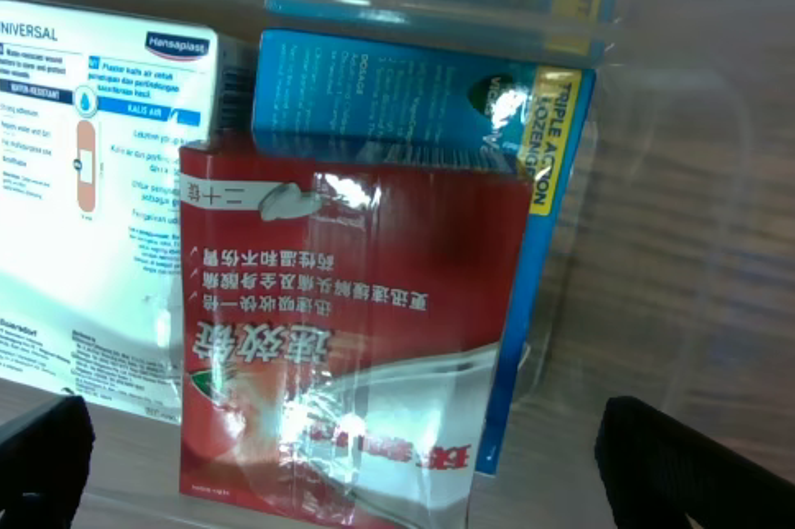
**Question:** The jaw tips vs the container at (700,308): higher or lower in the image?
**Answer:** lower

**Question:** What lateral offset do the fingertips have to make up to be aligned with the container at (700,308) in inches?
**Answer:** 4.4 to the right

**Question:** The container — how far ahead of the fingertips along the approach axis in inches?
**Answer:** 2.6

